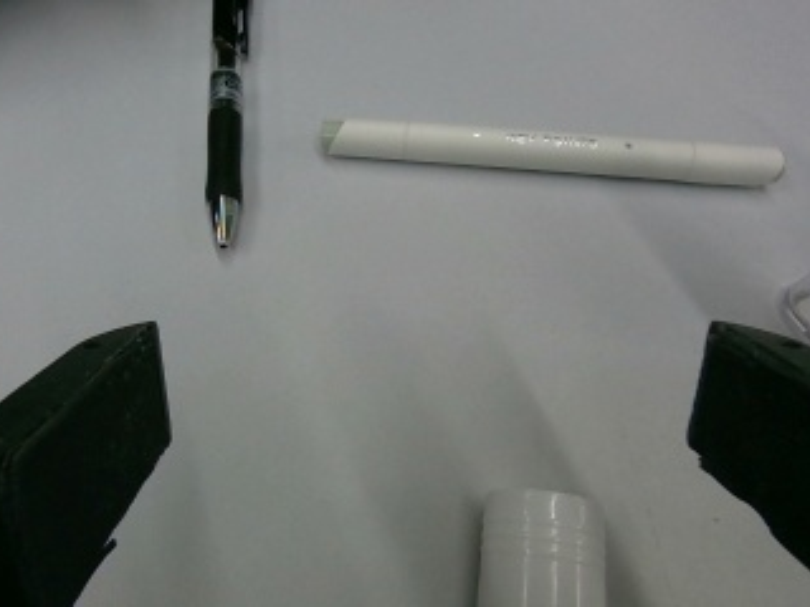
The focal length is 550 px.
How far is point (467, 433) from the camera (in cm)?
14.5
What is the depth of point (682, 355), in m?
0.152
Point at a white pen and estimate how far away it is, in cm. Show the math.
Position in the image: (411, 142)
Edge pixels: (322, 136), (784, 168)
Span in pixels = sqrt((784 - 322)^2 + (168 - 136)^2) = 463 px
Actual span: about 14.4 cm
Depth = focal length * actual span / span in pixels = 550 * 14.4 / 463 = 17.1 cm
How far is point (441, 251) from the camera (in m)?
0.172
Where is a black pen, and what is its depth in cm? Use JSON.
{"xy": [226, 49], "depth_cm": 20.7}
